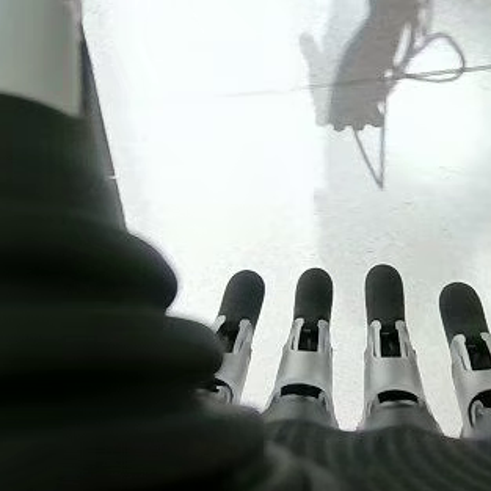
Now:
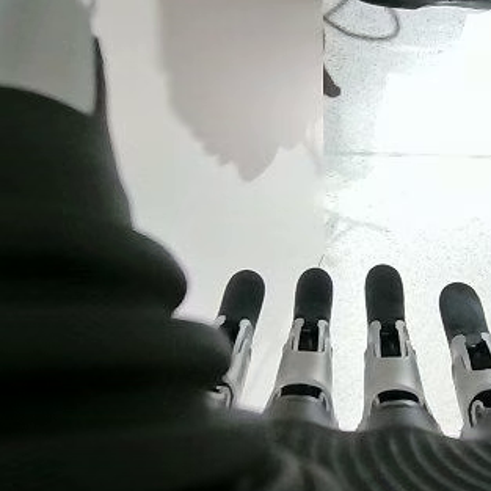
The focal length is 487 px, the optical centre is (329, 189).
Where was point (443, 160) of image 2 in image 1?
[227, 102]
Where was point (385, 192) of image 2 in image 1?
[179, 138]
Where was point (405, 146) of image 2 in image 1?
[190, 92]
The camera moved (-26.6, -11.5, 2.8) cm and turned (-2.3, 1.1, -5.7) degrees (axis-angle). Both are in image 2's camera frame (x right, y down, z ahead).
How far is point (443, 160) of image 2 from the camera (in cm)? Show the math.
Same point in image 1: (227, 102)
Lens distortion: small
With the camera's turn undone = (227, 102) rotated by (2.3, -1.1, 5.7) degrees = (227, 71)
Shift in x = 227 - 443 = -216 px
Pixels from centre = 227 - 329 = -102 px
Depth = (focal length × move right - pixels from centre × move ahead) / shift = (487 × (-26.6) - (-102) × 2.8) / (-216) = (-12954.2 - (-285.6)) / (-216) = -12668.6 / (-216) = 58.7 cm
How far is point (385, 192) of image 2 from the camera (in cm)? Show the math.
Same point in image 1: (179, 138)
Lens distortion: small
With the camera's turn undone = (179, 138) rotated by (2.3, -1.1, 5.7) degrees = (175, 102)
Shift in x = 175 - 385 = -210 px
Pixels from centre = 175 - 329 = -154 px
Depth = (focal length × move right - pixels from centre × move ahead) / shift = (487 × (-26.6) - (-154) × 2.8) / (-210) = (-12954.2 - (-431.2)) / (-210) = -12523 / (-210) = 59.6 cm
